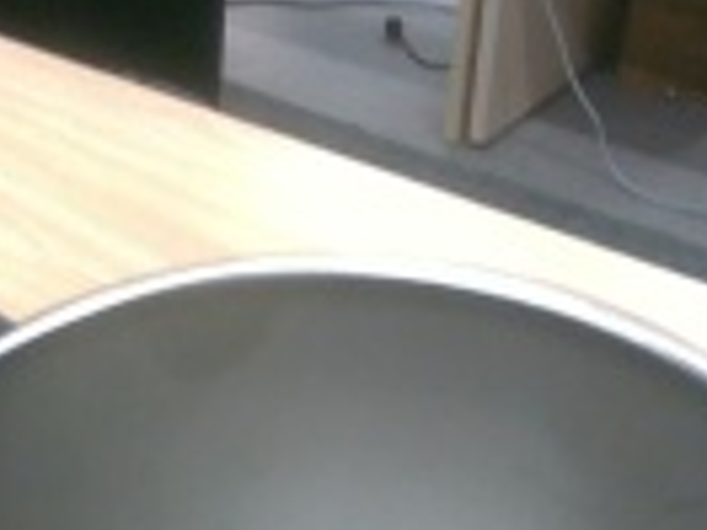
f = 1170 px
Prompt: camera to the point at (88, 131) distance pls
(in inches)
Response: That's 18 inches.

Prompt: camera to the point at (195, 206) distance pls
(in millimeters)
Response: Maybe 419 millimeters.

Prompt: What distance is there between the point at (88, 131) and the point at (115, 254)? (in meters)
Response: Around 0.09 meters, point to point.

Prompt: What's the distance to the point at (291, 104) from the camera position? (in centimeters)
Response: That's 196 centimeters.

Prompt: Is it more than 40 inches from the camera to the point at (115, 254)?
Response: Nope

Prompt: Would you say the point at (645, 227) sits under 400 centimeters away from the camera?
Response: Yep

